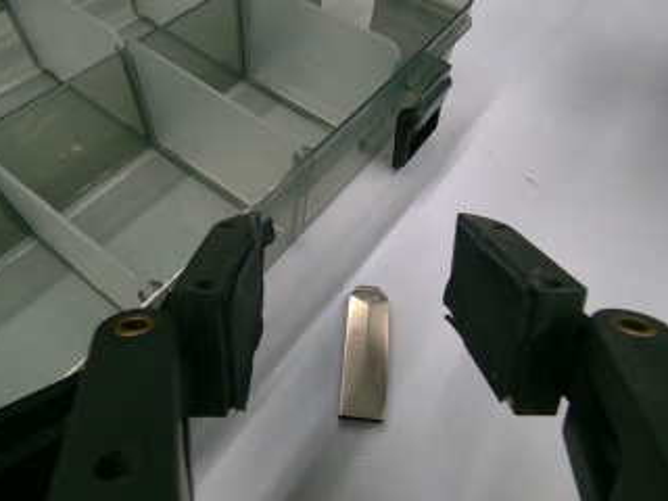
**Question:** Measure the small metal stick seen at (368, 355) for me, longest side. (Unit: inches)
**Answer:** About 1.5 inches.

**Question:** Please work out how wide the small metal stick seen at (368, 355) is. (Unit: inches)
**Answer:** About 0.5 inches.

**Question:** Tell me how far into the scene the small metal stick seen at (368, 355) sits, measured from the camera. (Unit: inches)
**Answer:** About 4.9 inches.

